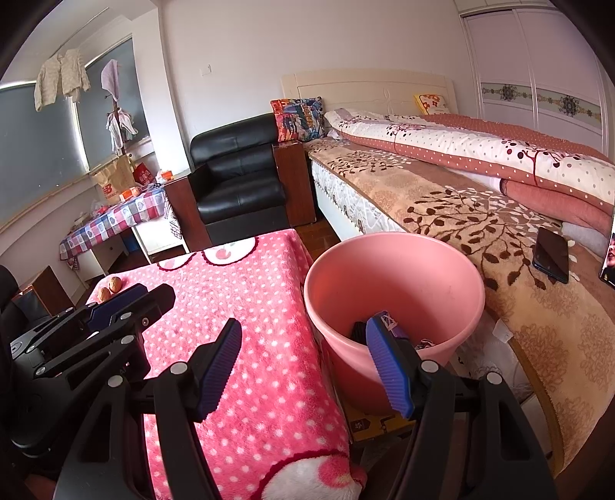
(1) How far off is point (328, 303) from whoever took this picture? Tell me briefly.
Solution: 0.33 m from the camera.
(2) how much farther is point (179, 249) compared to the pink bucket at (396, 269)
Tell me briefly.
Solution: 1.28 m behind.
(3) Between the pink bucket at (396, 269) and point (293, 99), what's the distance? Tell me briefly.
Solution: ~1.80 m
